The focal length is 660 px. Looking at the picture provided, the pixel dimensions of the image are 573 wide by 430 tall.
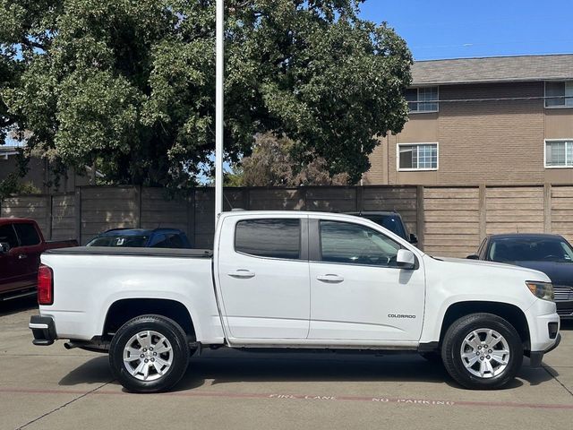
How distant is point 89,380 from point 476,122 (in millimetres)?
23171

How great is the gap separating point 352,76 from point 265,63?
2.24m

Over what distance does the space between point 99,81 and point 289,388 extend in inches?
362

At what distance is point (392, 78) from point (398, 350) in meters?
9.55

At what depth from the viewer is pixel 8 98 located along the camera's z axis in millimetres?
14906

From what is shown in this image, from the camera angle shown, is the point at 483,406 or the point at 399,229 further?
the point at 399,229

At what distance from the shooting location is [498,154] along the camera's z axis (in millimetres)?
27641

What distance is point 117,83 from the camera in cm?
1416

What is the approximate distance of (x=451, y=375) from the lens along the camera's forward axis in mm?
7215

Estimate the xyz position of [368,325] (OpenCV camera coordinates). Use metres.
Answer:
(0.89, 1.20, 7.15)

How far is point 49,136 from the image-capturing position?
1628cm

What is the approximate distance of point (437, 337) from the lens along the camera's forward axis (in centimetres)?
720

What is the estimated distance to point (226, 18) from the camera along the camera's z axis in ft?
51.3

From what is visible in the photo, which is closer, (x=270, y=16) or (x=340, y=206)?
(x=270, y=16)

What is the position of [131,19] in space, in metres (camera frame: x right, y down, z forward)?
(-3.46, -4.35, 14.70)

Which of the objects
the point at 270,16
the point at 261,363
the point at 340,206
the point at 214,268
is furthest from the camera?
the point at 340,206

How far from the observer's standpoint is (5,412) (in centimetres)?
645

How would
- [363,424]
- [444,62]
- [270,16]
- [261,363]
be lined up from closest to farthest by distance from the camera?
[363,424]
[261,363]
[270,16]
[444,62]

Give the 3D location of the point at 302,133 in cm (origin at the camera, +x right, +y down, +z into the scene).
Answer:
(38, -199, 1620)

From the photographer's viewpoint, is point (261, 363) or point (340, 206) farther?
point (340, 206)

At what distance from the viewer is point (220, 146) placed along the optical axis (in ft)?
41.7

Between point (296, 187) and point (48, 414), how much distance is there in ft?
42.2

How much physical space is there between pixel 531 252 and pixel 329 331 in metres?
6.36
